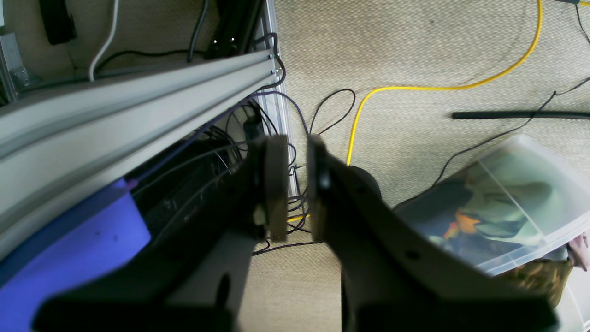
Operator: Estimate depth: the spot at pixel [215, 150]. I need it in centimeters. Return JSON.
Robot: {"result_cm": 69.0}
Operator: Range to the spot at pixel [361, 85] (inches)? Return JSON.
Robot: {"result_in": 24.0}
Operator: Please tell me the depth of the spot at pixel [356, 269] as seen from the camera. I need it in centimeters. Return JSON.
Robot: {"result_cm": 7.8}
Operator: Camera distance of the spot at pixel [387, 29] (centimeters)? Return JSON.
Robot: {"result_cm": 54.9}
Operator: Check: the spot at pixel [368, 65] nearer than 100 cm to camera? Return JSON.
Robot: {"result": true}
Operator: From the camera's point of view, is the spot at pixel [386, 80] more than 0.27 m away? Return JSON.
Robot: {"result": true}
